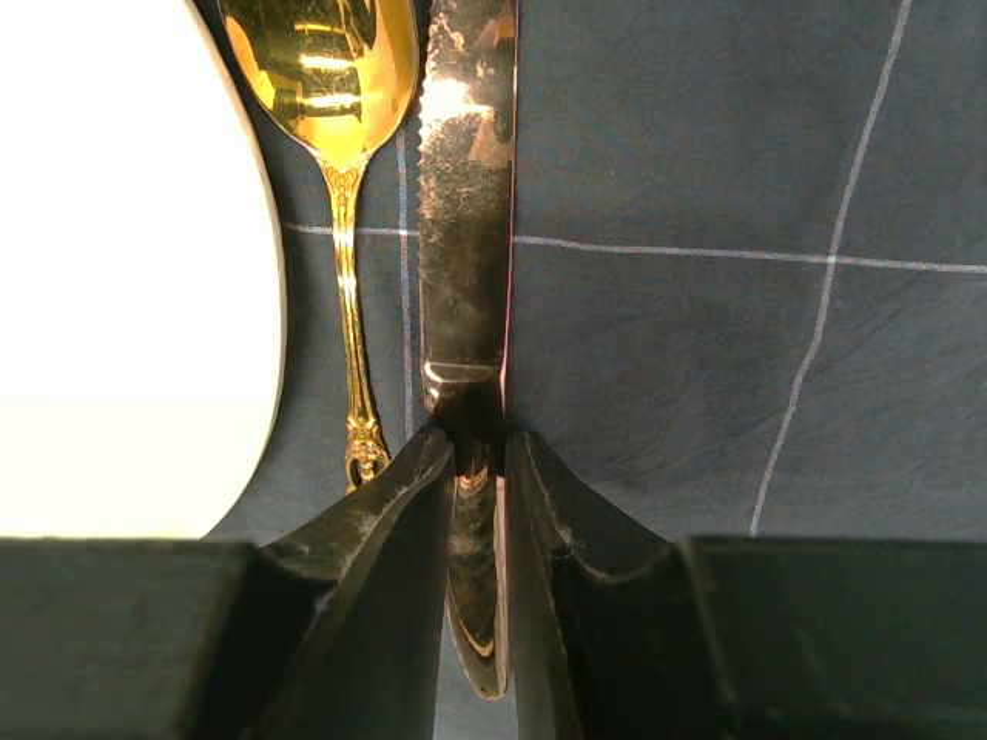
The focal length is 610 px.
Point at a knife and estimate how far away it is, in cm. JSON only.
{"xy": [471, 62], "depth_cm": 10.9}
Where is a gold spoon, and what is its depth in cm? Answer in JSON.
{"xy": [330, 65], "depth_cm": 10.3}
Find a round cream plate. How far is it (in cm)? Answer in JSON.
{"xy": [142, 276], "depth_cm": 13.3}
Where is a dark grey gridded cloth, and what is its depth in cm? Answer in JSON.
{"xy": [748, 346], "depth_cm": 13.0}
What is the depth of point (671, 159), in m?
0.116
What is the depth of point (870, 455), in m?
0.138
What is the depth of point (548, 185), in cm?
12.1
